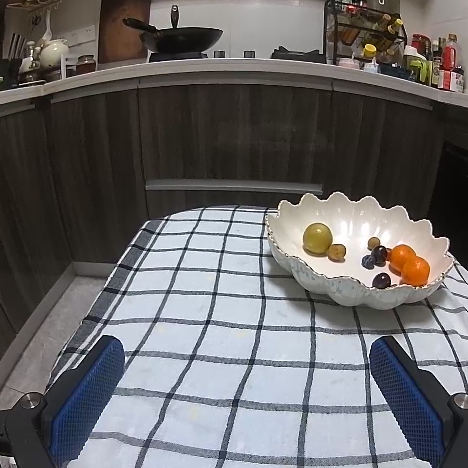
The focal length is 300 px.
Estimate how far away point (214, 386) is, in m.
0.263
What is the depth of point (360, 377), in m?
0.272
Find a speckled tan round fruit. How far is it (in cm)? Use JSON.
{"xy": [338, 250], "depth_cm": 43.5}
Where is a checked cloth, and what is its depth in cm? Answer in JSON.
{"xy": [246, 430], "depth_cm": 22.3}
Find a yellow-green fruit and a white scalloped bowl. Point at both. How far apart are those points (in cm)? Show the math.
Yellow-green fruit: at (316, 239), depth: about 44.8 cm
White scalloped bowl: at (354, 221), depth: about 51.6 cm
Gap in the image plane: about 9.4 cm
Depth gap = 51.6 - 44.8 = 6.8 cm
Total distance = sqrt(gap in the image plane^2 + depth gap^2) = sqrt(9.4^2 + 6.8^2) = 11.6 cm
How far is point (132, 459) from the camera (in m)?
0.189
